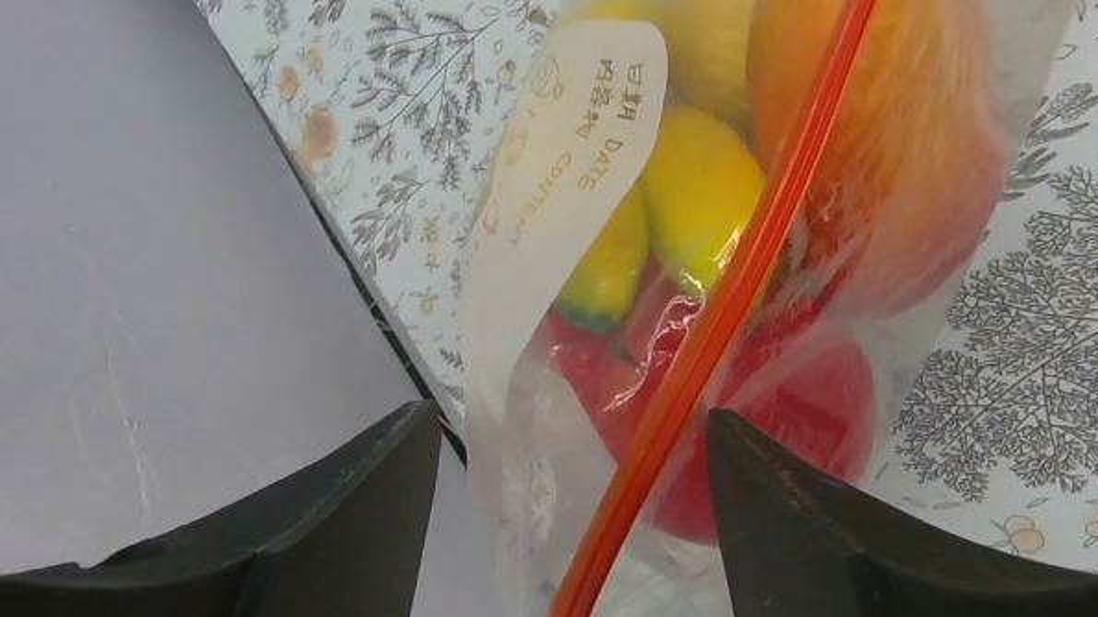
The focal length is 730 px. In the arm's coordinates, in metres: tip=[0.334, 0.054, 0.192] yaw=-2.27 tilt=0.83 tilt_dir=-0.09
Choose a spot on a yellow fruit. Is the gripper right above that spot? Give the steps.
Yellow fruit: pixel (720, 71)
Going straight down, the gripper lands at: (804, 292)
Error right in the image: about 0.007 m, ignoring height (the point only appears left of the landing spot because of the viewpoint)
Error up in the image: about 0.074 m
Image right, in the arm's axes = (cos(yaw), sin(yaw)) = (cos(-2.27), sin(-2.27)) = (-0.644, -0.765)
Image up, in the arm's axes = (-sin(yaw), cos(yaw)) = (0.765, -0.644)
Move = error right * image right + error up * image up = 0.007 * (-0.644, -0.765) + 0.074 * (0.765, -0.644) = (0.052, -0.053) m
Goal = tip + move = (0.334, 0.054) + (0.052, -0.053) = (0.386, 0.001) m
Distance to move = sqrt(0.052^2 + (-0.053)^2) = 0.074 m
Lined up (within 0.02 m)? 0.074 >= 0.02, so no
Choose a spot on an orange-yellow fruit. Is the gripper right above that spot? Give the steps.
Orange-yellow fruit: pixel (892, 126)
Going straight down, the gripper lands at: (804, 292)
Error right in the image: about 0.046 m
Error up in the image: about 0.060 m
Image right, in the arm's axes = (cos(yaw), sin(yaw)) = (cos(-2.27), sin(-2.27)) = (-0.644, -0.765)
Image up, in the arm's axes = (-sin(yaw), cos(yaw)) = (0.765, -0.644)
Move = error right * image right + error up * image up = 0.046 * (-0.644, -0.765) + 0.060 * (0.765, -0.644) = (0.016, -0.074) m
Goal = tip + move = (0.334, 0.054) + (0.016, -0.074) = (0.350, -0.020) m
Distance to move = sqrt(0.016^2 + (-0.074)^2) = 0.076 m
Lined up (within 0.02 m)? 0.076 >= 0.02, so no
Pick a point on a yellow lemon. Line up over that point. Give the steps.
Yellow lemon: pixel (596, 296)
Going straight down, the gripper lands at: (804, 292)
Error right in the image: about -0.005 m
Error up in the image: about 0.022 m
Image right, in the arm's axes = (cos(yaw), sin(yaw)) = (cos(-2.27), sin(-2.27)) = (-0.644, -0.765)
Image up, in the arm's axes = (-sin(yaw), cos(yaw)) = (0.765, -0.644)
Move = error right * image right + error up * image up = -0.005 * (-0.644, -0.765) + 0.022 * (0.765, -0.644) = (0.020, -0.010) m
Goal = tip + move = (0.334, 0.054) + (0.020, -0.010) = (0.354, 0.044) m
Distance to move = sqrt(0.020^2 + (-0.010)^2) = 0.022 m
Lined up already (within 0.02 m)? 0.022 >= 0.02, so no
